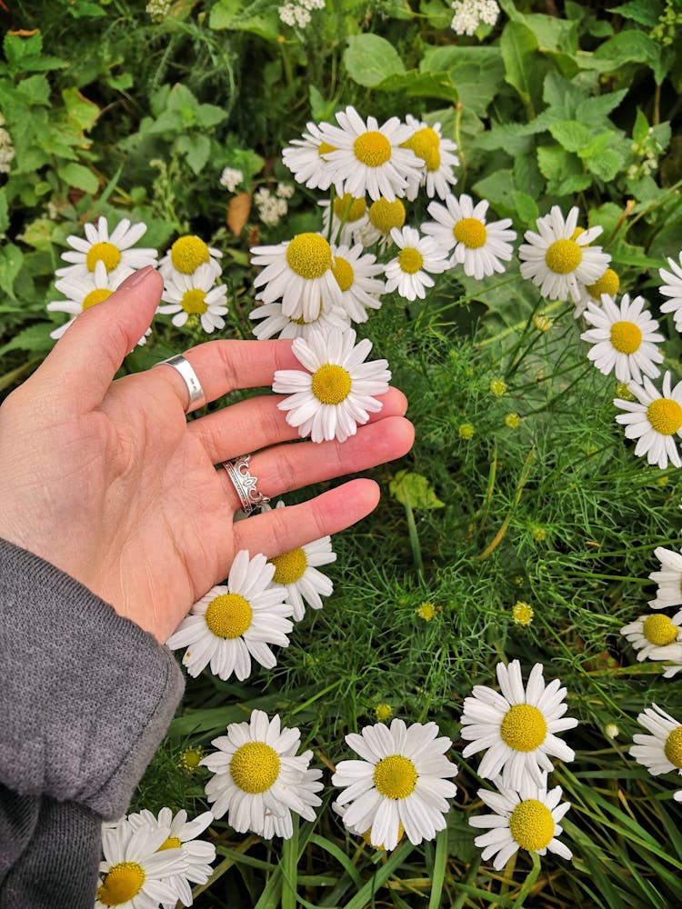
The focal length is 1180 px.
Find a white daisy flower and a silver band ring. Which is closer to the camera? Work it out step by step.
White daisy flower: at (235, 622), depth ≈ 38.7 cm
Silver band ring: at (187, 380), depth ≈ 43.0 cm
Compare the depths: 38.7 < 43.0
Answer: white daisy flower
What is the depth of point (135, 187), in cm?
55.6
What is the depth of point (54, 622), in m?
0.359
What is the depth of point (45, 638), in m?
0.358
